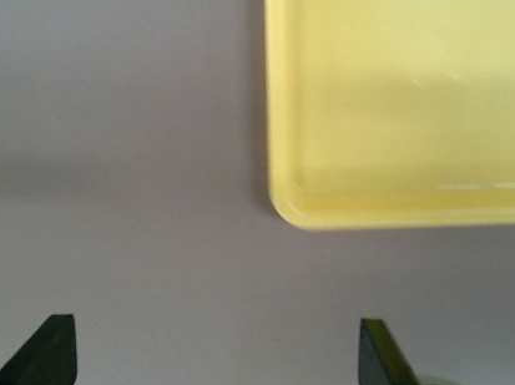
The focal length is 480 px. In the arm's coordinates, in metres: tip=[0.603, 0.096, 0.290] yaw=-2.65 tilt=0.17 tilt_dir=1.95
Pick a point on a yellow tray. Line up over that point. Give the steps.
Yellow tray: pixel (459, 49)
Where the gripper would land: (244, 127)
Offset right in the image ≈ 0.189 m
Offset up in the image ≈ 0.069 m
Image right, in the arm's axes = (cos(yaw), sin(yaw)) = (cos(-2.65), sin(-2.65)) = (-0.882, -0.472)
Image up, in the arm's axes = (-sin(yaw), cos(yaw)) = (0.472, -0.882)
Move = offset right × image right + offset up × image up = 0.189 × (-0.882, -0.472) + 0.069 × (0.472, -0.882) = (-0.134, -0.150) m
New position = tip + move = (0.603, 0.096) + (-0.134, -0.150) = (0.469, -0.054) m
Distance to move = √((-0.134)² + (-0.150)²) = 0.201 m
Lined up before moving (within 0.02 m)? 0.201 ≥ 0.02, so no
